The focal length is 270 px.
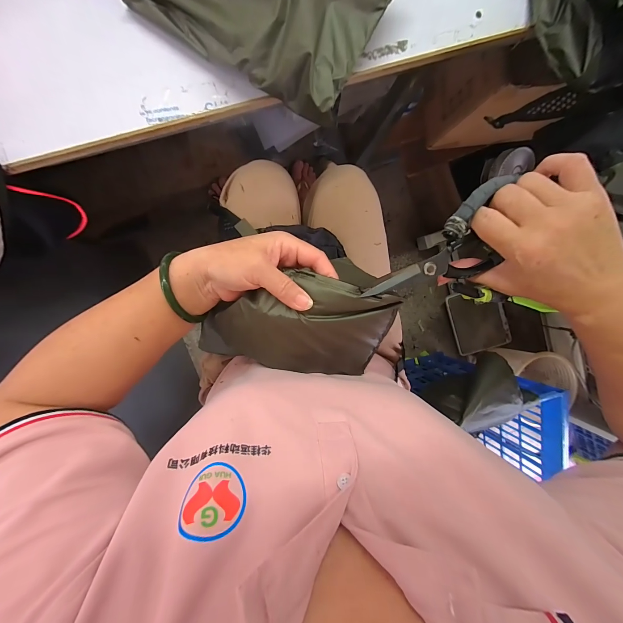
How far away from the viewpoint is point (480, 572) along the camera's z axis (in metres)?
0.172

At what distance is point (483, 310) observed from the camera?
1107 mm

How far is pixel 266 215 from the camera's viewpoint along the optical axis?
42.9 centimetres

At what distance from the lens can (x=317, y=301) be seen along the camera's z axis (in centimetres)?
25.3

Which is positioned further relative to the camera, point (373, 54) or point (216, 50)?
point (373, 54)

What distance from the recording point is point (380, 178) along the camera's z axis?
1116 millimetres

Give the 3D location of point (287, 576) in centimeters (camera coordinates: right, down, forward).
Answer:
(-1.2, 13.7, 14.2)

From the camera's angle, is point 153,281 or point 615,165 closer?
point 153,281

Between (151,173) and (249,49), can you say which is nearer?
(249,49)

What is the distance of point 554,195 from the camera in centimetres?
20.8

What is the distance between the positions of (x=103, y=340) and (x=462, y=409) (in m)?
0.782

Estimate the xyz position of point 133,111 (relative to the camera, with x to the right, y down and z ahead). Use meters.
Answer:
(-0.226, -0.255, 0.349)

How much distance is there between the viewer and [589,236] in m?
0.206

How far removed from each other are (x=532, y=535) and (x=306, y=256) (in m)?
0.266

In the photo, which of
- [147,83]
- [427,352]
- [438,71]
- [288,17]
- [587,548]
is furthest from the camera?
[427,352]

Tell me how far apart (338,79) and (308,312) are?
0.282 meters

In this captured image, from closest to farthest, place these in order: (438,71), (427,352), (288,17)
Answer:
(288,17)
(438,71)
(427,352)

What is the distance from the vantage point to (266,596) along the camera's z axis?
0.134 m

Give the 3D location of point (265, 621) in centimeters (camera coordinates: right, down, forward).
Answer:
(-2.2, 14.8, 13.1)

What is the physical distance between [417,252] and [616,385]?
3.197 ft

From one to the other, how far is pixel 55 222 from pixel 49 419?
374mm

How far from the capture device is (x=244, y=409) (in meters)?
0.247

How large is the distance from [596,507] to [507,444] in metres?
0.969
